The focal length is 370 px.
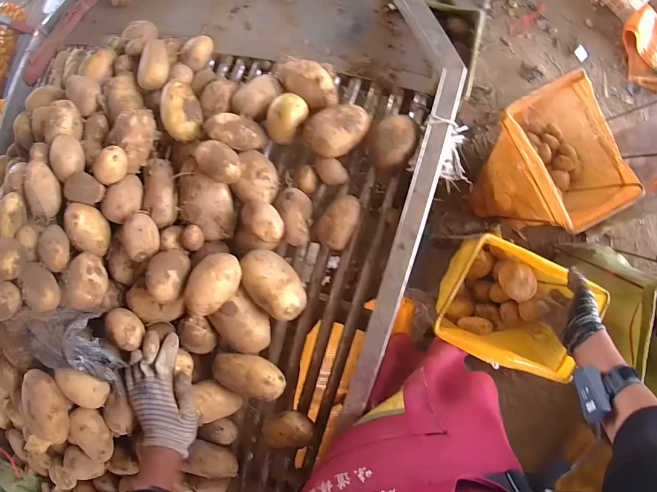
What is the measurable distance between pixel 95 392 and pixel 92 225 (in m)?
0.22

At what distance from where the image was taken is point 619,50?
3.220 ft

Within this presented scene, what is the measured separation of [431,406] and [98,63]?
68.8cm

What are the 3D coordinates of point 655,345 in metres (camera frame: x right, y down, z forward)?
(0.901, 0.313, 0.711)

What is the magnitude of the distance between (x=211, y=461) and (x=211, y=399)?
11.0cm

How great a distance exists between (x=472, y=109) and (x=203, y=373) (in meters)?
1.11

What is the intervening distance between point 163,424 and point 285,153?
0.40 metres

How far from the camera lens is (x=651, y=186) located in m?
0.70

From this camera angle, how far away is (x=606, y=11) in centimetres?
97.3

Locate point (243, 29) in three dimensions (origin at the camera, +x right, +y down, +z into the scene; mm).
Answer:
(-145, -336, 503)

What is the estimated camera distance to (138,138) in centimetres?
42.1

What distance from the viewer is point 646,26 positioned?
83.3 centimetres

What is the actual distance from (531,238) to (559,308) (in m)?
0.71

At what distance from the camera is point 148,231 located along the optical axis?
0.42m

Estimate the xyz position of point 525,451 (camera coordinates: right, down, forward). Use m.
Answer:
(0.794, 0.905, 1.235)

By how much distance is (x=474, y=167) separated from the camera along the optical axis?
1.16 metres

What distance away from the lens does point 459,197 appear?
1126 millimetres

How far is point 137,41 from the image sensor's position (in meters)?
0.48
